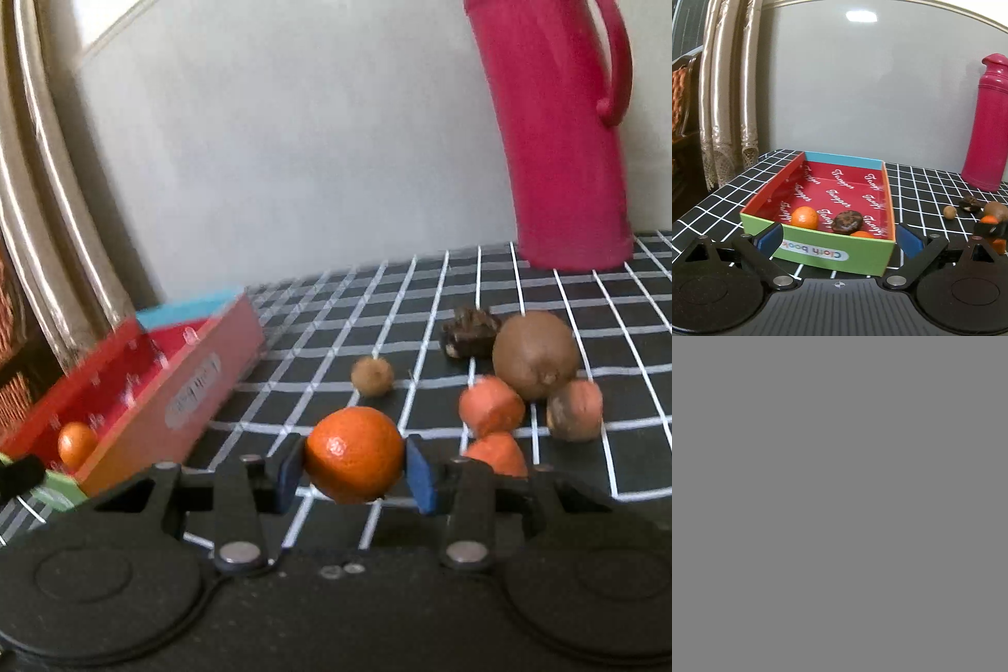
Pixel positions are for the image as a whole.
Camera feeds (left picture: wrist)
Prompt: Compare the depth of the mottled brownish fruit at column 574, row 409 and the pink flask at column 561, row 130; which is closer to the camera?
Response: The mottled brownish fruit

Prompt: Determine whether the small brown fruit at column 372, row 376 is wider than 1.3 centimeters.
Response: Yep

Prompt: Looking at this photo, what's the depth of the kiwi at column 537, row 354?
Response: 0.185 meters

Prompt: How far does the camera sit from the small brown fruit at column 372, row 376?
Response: 0.248 meters

